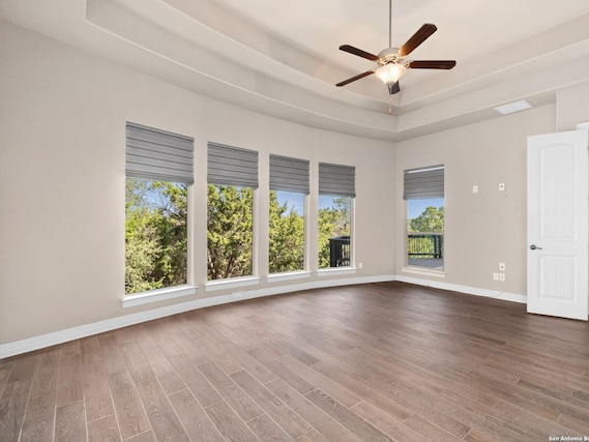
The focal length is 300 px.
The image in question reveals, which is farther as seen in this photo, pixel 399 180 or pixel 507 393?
pixel 399 180

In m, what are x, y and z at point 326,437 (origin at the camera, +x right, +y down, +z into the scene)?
(0.19, 1.23, 1.69)

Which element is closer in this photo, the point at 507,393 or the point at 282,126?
the point at 507,393

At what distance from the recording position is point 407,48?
2641 millimetres

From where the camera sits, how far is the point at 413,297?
4.81m

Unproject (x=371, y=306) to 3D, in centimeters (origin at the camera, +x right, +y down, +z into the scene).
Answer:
(112, 125, 429)

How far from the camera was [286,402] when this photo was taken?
204 cm

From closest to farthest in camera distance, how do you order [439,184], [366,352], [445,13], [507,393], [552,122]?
[507,393] → [366,352] → [445,13] → [552,122] → [439,184]

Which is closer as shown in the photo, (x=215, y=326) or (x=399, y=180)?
(x=215, y=326)

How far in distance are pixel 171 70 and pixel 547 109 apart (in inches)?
203

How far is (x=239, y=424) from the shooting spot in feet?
5.99

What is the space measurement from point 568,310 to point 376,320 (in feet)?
8.07

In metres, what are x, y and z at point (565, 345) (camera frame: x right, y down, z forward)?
(2.69, 1.23, 2.85)

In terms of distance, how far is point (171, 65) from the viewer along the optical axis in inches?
137

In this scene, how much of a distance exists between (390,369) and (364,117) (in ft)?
13.8

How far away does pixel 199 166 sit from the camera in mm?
4203

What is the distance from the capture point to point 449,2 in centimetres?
311

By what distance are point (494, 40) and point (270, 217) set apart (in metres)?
3.95

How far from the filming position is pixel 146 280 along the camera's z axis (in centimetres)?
391

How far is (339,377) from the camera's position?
2.34 m

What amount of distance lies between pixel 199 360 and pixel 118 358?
0.73 m

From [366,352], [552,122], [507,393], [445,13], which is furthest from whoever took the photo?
[552,122]

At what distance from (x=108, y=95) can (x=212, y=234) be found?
2.11 m
